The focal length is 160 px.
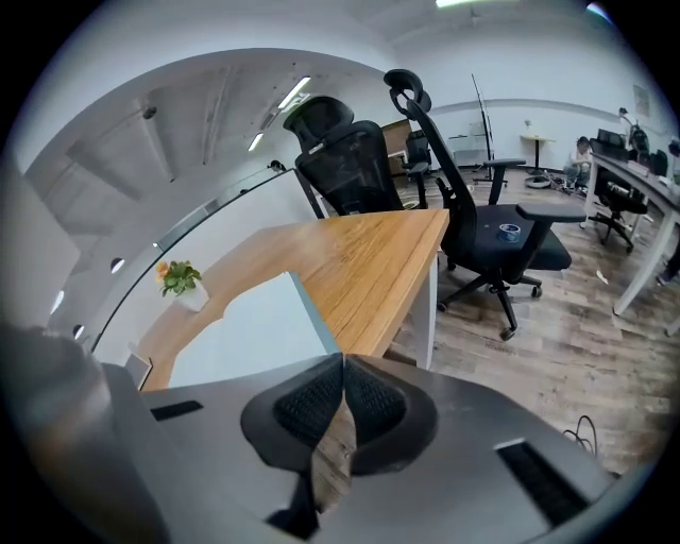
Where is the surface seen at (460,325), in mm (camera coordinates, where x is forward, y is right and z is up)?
(779, 672, -290)

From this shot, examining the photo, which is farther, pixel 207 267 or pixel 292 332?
pixel 207 267

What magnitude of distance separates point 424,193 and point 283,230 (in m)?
0.80

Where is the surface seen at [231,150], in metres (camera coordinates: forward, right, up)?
(3.557, -3.452, 3.840)

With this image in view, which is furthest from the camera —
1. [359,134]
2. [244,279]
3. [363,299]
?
[359,134]

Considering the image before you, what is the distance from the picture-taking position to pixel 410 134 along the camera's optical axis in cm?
241.5

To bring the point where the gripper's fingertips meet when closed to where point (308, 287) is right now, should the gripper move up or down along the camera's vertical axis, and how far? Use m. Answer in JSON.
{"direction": "up", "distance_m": 0.036}

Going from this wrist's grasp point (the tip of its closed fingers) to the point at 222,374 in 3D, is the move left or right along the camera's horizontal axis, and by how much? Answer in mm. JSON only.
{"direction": "left", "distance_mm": 132}

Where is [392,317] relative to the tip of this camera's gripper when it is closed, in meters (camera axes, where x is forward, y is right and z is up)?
(0.031, 0.051, 0.015)

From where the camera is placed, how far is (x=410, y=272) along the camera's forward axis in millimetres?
170

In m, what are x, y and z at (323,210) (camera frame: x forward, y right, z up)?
(1.426, -0.187, 0.601)

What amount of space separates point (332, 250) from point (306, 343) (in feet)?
0.60

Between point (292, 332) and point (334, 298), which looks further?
point (334, 298)

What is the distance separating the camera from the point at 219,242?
0.78 m

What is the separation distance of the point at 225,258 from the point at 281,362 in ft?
2.60

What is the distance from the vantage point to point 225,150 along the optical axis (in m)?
3.45

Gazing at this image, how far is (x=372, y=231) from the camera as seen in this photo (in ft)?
0.92

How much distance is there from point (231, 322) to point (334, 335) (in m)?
0.18

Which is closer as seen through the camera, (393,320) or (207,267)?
(393,320)

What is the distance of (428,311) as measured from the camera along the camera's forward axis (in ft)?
1.20

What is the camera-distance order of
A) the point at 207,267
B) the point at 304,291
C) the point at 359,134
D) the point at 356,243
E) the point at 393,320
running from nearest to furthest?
1. the point at 393,320
2. the point at 304,291
3. the point at 356,243
4. the point at 359,134
5. the point at 207,267

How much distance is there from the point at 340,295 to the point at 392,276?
0.06 metres

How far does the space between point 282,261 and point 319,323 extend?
223 mm

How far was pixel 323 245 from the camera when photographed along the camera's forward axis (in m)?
0.31

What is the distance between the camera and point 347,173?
656 mm

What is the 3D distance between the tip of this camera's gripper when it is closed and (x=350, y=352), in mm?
26

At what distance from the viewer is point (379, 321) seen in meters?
0.14
